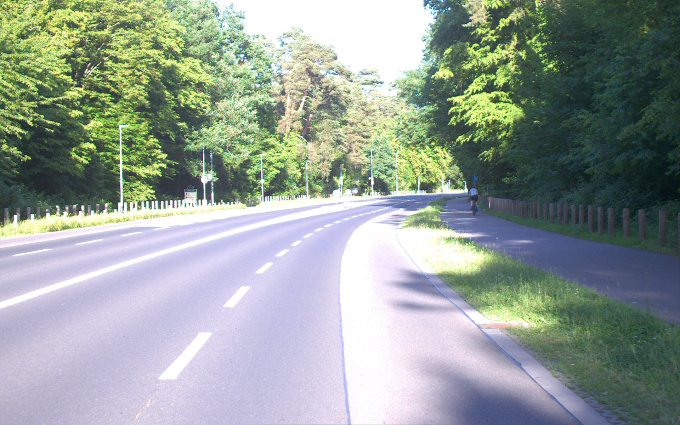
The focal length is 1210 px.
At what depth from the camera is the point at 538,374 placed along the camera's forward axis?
10.4 meters

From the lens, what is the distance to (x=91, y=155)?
65538 mm

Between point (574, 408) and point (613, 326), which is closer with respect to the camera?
point (574, 408)

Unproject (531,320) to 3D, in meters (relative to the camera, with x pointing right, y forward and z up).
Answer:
(2.30, 14.40, -1.32)

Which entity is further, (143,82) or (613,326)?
(143,82)

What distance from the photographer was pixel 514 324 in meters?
14.2

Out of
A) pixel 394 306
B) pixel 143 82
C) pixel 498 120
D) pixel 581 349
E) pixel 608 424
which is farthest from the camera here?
pixel 143 82

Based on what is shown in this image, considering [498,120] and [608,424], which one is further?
[498,120]

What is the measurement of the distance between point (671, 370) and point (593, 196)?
1179 inches

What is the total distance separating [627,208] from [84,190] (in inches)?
1608

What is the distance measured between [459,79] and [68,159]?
84.0ft

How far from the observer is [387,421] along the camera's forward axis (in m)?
8.12

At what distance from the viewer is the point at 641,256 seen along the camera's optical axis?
84.6 feet

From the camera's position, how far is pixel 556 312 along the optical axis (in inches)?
576

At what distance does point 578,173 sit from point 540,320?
3244cm

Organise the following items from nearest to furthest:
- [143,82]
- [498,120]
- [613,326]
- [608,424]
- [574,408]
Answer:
1. [608,424]
2. [574,408]
3. [613,326]
4. [498,120]
5. [143,82]

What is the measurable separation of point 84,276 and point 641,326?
11.2 metres

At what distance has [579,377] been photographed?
397 inches

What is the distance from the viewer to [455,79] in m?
76.9

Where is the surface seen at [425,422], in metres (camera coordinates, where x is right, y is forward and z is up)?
(0.59, 8.07, -1.42)

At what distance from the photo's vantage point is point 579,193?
45.3 meters

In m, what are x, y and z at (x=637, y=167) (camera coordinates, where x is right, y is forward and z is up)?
(8.29, 33.51, 1.11)

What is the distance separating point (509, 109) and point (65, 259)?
46.2 m
